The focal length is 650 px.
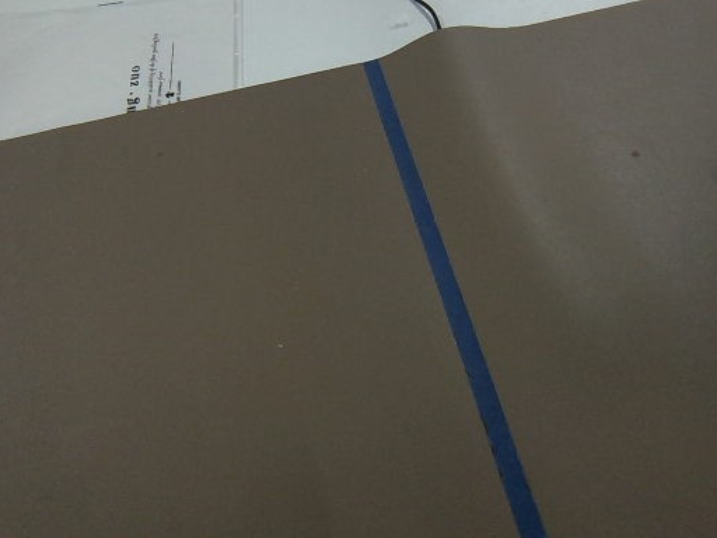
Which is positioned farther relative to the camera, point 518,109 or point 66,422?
point 518,109

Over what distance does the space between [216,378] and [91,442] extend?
60 millimetres

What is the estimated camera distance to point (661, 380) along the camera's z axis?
0.28 meters

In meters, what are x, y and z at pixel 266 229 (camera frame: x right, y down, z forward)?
(-0.048, -0.021, 0.345)

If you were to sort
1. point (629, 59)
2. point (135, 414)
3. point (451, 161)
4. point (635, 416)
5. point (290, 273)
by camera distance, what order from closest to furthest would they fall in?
point (635, 416) → point (135, 414) → point (290, 273) → point (451, 161) → point (629, 59)

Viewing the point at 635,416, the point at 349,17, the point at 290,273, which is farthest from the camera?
the point at 349,17

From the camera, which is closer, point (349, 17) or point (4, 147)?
point (4, 147)

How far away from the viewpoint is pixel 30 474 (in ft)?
0.95

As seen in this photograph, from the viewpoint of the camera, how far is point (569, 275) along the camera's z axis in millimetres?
314

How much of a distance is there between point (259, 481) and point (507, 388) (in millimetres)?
114

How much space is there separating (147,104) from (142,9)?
5.18 inches

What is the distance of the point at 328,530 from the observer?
26.6 cm

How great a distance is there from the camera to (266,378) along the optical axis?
303 millimetres

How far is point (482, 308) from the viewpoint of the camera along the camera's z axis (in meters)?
0.31

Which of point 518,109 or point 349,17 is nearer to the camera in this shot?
point 518,109

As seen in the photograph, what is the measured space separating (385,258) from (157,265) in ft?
0.39

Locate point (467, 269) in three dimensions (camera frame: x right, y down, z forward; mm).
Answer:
(54, 0, 321)

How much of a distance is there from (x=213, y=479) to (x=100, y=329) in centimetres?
9.8

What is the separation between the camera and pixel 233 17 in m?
0.59

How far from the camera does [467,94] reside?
378 mm

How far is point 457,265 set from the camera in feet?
1.06

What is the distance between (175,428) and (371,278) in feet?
0.37

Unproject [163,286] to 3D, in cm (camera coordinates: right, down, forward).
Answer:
(-9.9, 0.9, 33.4)
